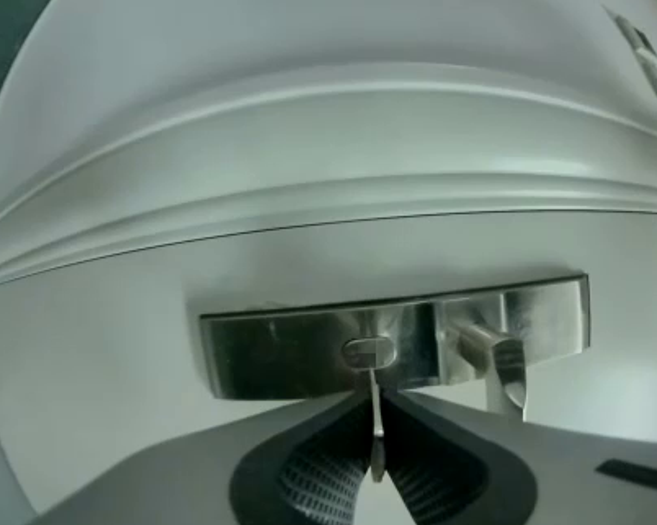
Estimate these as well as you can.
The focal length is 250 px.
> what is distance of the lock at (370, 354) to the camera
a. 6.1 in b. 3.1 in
a. 6.1 in
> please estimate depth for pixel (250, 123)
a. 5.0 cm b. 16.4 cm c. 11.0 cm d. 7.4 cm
b. 16.4 cm
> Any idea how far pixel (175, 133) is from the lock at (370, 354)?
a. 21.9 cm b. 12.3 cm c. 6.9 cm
a. 21.9 cm
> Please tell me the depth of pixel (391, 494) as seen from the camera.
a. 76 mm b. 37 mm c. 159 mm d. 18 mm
c. 159 mm
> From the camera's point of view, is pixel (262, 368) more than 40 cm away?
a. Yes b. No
b. No
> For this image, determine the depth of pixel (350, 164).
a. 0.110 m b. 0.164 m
b. 0.164 m
